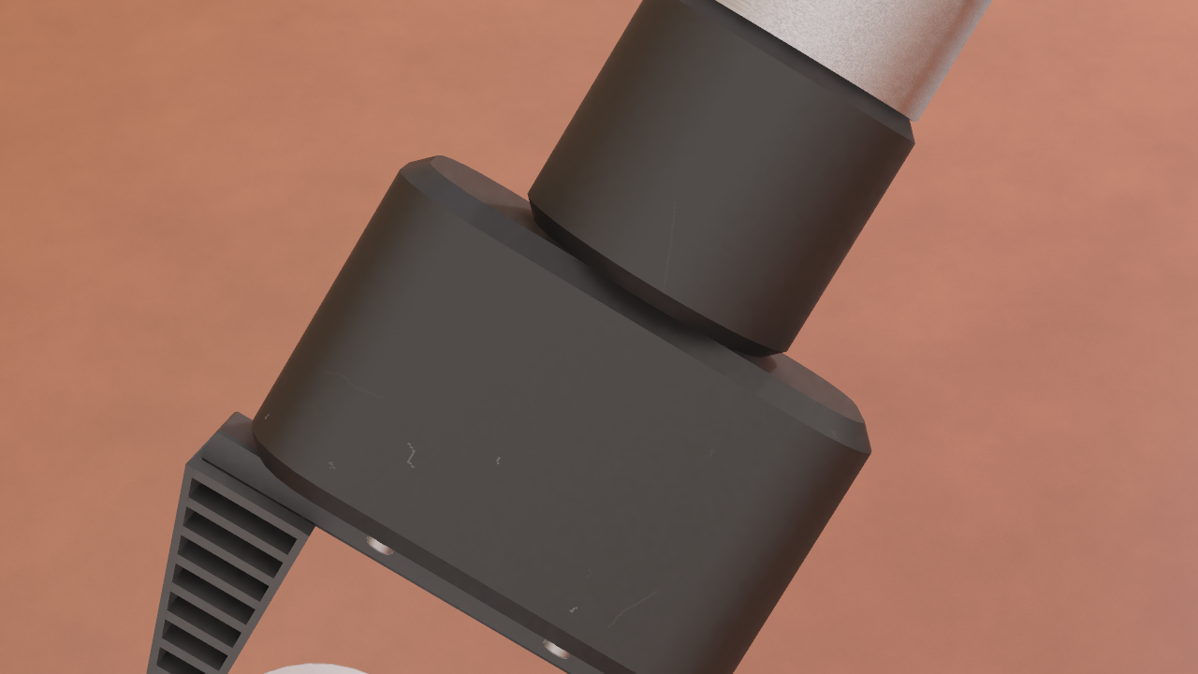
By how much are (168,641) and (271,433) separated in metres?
0.042

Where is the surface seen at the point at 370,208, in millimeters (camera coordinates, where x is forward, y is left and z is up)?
(1062, 99, 56)

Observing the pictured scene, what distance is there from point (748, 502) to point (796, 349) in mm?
588

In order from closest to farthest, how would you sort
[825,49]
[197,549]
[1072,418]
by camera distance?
[825,49], [197,549], [1072,418]

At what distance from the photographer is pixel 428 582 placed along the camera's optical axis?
412 millimetres

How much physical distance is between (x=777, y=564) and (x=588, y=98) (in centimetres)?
8.3

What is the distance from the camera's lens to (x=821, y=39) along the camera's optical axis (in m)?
0.384

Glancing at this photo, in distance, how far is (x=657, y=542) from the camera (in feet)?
1.301

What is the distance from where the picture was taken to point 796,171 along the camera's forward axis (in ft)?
1.270

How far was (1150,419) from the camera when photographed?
3.090 feet

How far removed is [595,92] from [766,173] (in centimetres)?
3.5

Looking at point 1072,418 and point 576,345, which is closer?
point 576,345

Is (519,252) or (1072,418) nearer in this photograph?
(519,252)

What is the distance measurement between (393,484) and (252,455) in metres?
0.029

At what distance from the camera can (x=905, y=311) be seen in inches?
39.26

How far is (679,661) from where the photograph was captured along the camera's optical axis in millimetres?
400

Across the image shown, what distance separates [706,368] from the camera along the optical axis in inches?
15.45

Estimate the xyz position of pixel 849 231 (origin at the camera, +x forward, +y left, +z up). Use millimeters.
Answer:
(400, -41, 17)

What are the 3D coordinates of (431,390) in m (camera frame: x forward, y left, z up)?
(0.394, 0.027, -0.009)

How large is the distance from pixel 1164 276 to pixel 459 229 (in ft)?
2.203

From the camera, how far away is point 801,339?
985 mm

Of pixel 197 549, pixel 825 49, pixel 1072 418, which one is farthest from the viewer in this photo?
pixel 1072 418

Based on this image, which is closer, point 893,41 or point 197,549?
point 893,41
